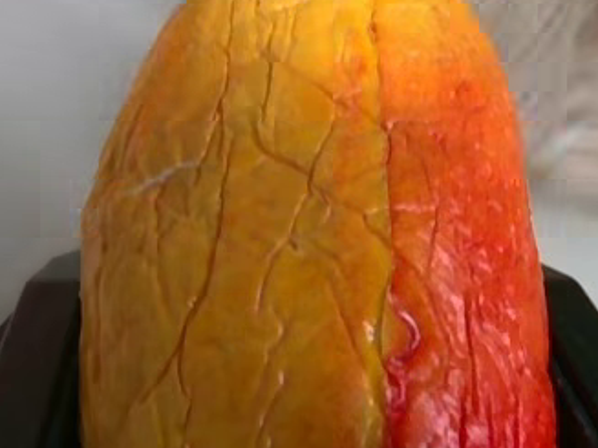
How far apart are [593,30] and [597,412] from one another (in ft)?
0.284

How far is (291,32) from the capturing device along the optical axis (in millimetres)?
65

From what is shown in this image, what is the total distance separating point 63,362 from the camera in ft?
0.206

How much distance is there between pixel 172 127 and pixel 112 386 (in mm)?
23

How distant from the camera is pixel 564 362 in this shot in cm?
6.9

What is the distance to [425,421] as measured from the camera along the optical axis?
5.6cm

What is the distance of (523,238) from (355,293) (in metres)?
0.019

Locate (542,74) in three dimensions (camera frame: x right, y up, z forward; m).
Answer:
(0.044, 0.028, 0.137)

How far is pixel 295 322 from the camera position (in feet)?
0.181

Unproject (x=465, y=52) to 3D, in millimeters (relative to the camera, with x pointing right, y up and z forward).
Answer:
(16, 17, 72)

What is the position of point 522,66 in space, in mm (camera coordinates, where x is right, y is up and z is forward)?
(40, 29, 136)

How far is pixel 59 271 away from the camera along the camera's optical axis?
0.074 meters

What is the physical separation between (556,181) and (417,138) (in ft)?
0.373

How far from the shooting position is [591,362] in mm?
69

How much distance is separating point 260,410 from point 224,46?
32mm

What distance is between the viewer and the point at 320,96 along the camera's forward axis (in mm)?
62

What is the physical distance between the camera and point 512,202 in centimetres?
6.7
